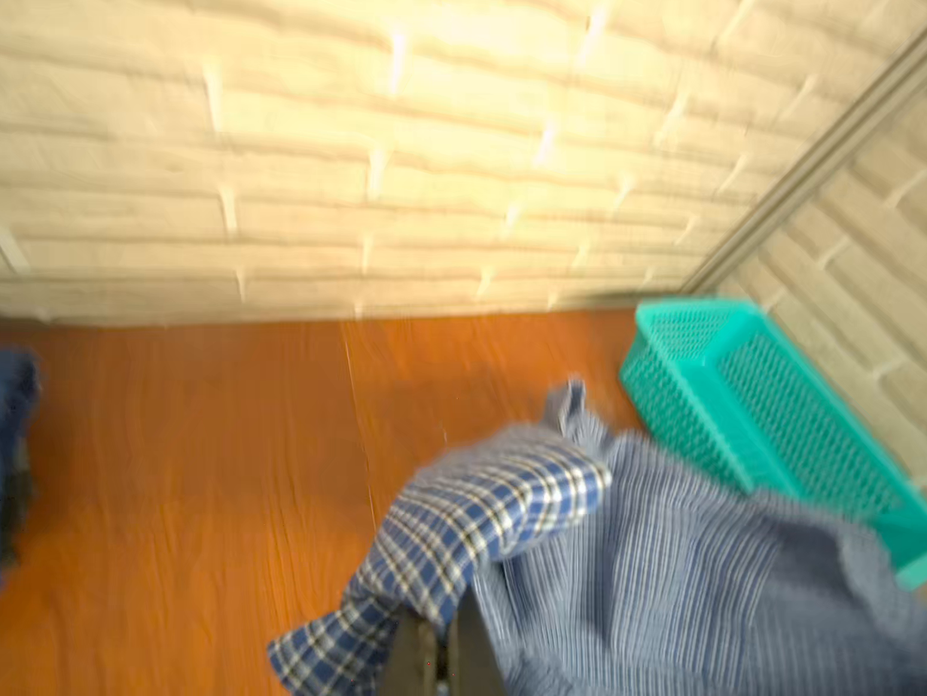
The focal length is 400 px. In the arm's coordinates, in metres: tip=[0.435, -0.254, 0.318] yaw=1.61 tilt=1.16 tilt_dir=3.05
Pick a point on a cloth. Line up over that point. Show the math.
Cloth: at (421, 550)
Spot straight below the gripper: (335, 661)
Offset right in the picture ≈ -0.008 m, after correcting for the viewing angle (in raw pixels, the point is right of the landing spot)
Offset up in the picture ≈ 0.003 m
Picture right, in the arm's axes = (cos(yaw), sin(yaw)) = (cos(1.61), sin(1.61)) = (-0.039, 0.999)
Picture up, in the arm's axes = (-sin(yaw), cos(yaw)) = (-0.999, -0.039)
Move = offset right · picture right + offset up · picture up = -0.008 · (-0.039, 0.999) + 0.003 · (-0.999, -0.039) = (-0.003, -0.008) m
New position = tip + move = (0.435, -0.254) + (-0.003, -0.008) = (0.432, -0.262) m
Length of the move = √((-0.003)² + (-0.008)²) = 0.009 m
Lined up already (within 0.02 m)? 0.009 < 0.02, so yes
